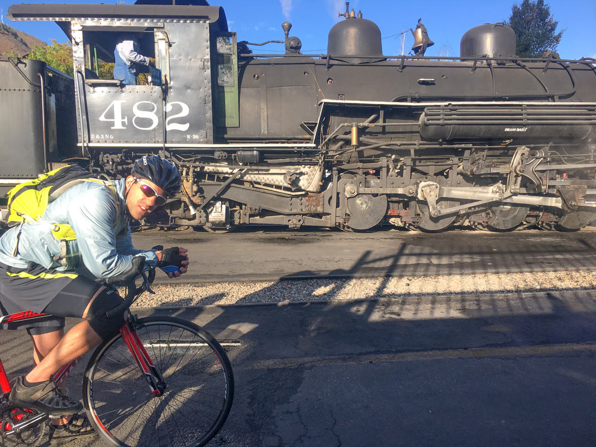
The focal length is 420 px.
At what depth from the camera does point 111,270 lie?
2.08 metres

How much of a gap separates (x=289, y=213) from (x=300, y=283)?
2.83 m

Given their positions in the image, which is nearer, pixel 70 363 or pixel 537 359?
pixel 70 363

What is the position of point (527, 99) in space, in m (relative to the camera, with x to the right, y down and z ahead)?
(4.29, -2.33, 7.91)

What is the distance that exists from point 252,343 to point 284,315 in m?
0.65

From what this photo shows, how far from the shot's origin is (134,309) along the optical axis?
14.2 feet

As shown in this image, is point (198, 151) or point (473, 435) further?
point (198, 151)

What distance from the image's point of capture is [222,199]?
7715 millimetres

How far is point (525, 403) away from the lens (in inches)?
104

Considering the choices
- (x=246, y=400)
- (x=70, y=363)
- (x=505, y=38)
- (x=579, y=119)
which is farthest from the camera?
(x=505, y=38)

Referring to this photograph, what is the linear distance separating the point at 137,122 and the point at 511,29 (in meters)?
7.71

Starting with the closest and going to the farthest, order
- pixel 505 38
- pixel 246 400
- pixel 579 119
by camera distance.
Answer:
pixel 246 400 < pixel 579 119 < pixel 505 38

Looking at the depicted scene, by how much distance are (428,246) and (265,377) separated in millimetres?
4777

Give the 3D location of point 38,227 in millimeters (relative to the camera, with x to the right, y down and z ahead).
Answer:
(-1293, 18, 2107)

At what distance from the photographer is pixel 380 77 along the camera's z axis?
307 inches

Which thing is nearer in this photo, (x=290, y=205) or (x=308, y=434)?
(x=308, y=434)

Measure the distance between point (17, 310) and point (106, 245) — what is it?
0.66 meters

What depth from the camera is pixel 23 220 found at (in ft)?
7.11

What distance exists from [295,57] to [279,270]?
13.6 ft

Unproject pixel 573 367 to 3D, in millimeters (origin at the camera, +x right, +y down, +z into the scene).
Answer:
(1990, 1041, 3047)

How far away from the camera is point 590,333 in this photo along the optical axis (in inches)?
142

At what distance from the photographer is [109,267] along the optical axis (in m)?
2.06

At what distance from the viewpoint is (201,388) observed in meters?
2.69
